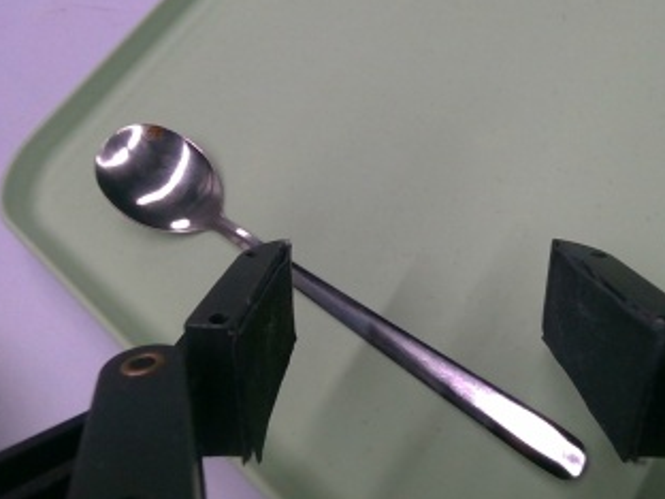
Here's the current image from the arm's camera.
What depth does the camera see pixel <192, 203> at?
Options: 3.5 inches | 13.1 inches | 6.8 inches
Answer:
6.8 inches
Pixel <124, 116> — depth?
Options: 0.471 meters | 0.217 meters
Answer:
0.217 meters
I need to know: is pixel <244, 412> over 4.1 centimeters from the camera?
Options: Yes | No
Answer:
Yes
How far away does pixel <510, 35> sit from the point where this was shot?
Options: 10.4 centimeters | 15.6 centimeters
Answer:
15.6 centimeters
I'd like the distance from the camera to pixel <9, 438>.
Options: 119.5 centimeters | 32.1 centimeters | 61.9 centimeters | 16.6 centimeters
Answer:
16.6 centimeters
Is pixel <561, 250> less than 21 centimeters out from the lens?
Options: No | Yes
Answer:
Yes
